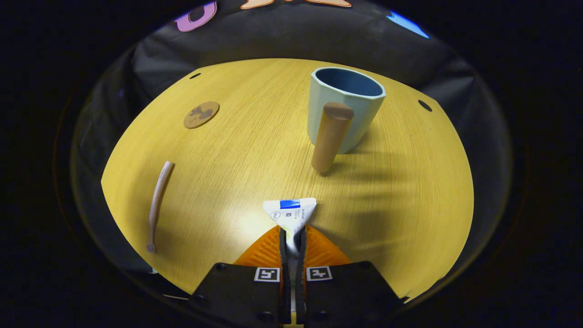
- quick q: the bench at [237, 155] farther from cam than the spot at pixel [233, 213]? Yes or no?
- Yes
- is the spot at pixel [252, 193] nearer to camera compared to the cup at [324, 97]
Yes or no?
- No
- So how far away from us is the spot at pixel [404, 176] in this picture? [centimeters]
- That's 15.2 centimeters.
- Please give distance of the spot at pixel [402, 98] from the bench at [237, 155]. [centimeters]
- Somewhere around 42.8 centimeters.
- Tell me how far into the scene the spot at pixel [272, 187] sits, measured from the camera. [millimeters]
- Estimated at 147 millimeters.
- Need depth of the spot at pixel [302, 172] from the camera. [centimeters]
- Around 15.6 centimeters.
